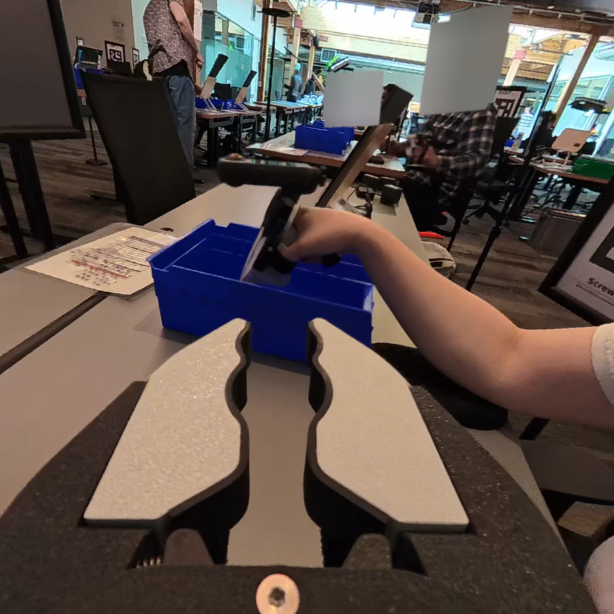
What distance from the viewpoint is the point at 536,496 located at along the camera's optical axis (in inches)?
13.95

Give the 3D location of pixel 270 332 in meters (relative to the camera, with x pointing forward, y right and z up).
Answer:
(0.460, -0.049, -0.035)

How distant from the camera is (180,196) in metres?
1.434

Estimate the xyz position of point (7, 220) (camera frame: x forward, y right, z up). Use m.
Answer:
(1.694, -1.453, 0.408)

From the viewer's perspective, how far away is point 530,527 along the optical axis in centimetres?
6.2

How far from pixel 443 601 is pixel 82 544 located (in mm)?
55

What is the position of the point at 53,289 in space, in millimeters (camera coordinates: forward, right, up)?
(529, -389, 24)

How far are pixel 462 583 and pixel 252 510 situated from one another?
0.902 feet

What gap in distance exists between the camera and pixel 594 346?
1.240ft

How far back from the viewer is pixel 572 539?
46.6 centimetres

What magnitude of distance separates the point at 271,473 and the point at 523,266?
3758mm

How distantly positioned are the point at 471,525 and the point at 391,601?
0.023 metres

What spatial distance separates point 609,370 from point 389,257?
0.787 feet

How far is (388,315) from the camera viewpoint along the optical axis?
65.5cm

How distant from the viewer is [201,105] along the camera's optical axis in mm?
4410

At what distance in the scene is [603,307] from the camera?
72.2 centimetres

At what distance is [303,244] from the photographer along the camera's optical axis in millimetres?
462
